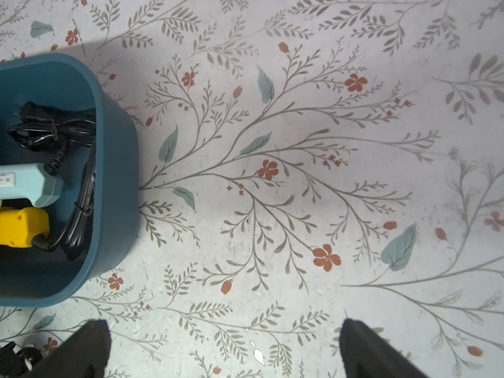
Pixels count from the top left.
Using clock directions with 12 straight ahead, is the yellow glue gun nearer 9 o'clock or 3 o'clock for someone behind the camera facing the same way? 9 o'clock
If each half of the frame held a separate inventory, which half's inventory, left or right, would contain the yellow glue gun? left
